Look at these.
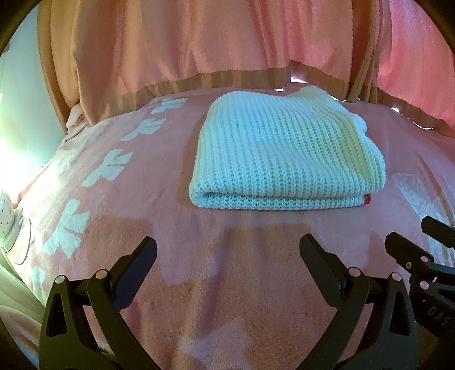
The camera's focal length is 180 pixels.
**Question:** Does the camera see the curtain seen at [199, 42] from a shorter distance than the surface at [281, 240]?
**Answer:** no

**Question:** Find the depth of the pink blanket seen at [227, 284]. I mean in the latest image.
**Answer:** Its depth is about 0.120 meters.

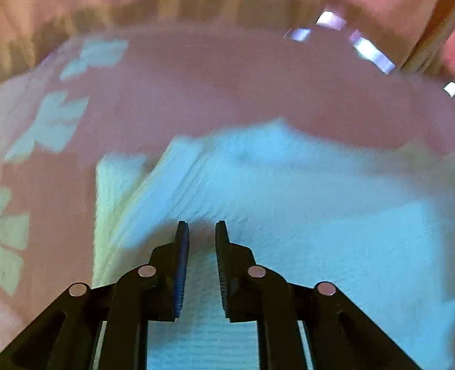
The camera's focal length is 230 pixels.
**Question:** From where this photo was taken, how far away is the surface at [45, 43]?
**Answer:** Estimated at 0.215 meters.

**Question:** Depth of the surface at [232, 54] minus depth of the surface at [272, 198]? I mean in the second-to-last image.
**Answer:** The surface at [232, 54] is farther by 0.214 meters.

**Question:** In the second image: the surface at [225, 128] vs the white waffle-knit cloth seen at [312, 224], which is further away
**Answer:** That's the surface at [225, 128].

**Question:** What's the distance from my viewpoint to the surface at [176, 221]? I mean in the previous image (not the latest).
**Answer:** Maybe 0.164 meters.

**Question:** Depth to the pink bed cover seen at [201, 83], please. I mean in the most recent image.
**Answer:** About 0.238 meters.

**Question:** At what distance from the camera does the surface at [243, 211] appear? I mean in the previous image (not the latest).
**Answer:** The surface at [243, 211] sits about 0.170 meters away.

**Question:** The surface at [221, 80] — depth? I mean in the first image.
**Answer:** Approximately 0.454 meters.

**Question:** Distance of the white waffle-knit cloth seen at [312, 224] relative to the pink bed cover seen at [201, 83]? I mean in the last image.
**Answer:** Approximately 0.187 meters.

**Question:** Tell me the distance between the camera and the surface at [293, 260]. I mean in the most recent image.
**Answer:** I'd say 0.138 meters.

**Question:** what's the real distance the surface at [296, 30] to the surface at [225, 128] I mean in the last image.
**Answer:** I get 0.275 meters.

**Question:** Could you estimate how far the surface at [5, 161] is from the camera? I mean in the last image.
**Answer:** Estimated at 0.159 meters.

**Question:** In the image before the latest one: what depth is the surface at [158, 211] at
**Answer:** Somewhere near 0.174 meters.

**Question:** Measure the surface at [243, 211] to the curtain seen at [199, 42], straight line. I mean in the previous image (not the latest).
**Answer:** approx 0.456 meters

